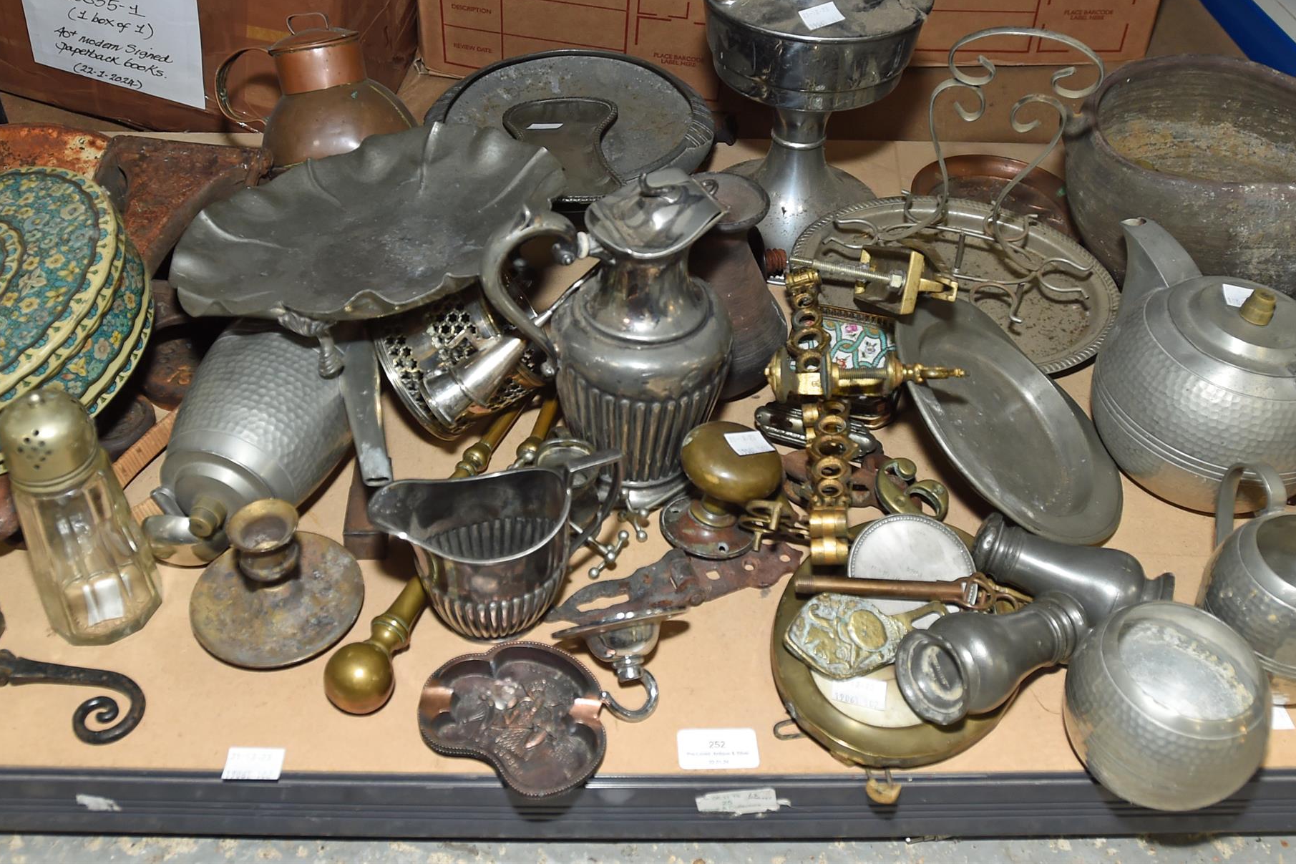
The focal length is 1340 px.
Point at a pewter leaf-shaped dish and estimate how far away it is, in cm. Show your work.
Position in the image: (361, 230)
Opposite edges: (180, 287), (559, 168)
Size in the image = √((559 - 180)² + (287 - 168)²) = 397 px
True size ≈ 26.0 cm
Distance from the camera = focal length × true size / size in the image = 1340 × 26.0 / 397 = 87.8 cm
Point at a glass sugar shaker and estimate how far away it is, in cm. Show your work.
Position in the image: (76, 521)
Opposite edges: (30, 393), (118, 638)
Size in the image = √((118 - 30)² + (638 - 393)²) = 260 px
True size ≈ 15.0 cm
Distance from the camera = focal length × true size / size in the image = 1340 × 15.0 / 260 = 77.3 cm
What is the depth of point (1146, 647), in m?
0.71
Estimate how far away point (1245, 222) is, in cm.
89.7
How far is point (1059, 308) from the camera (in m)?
1.00
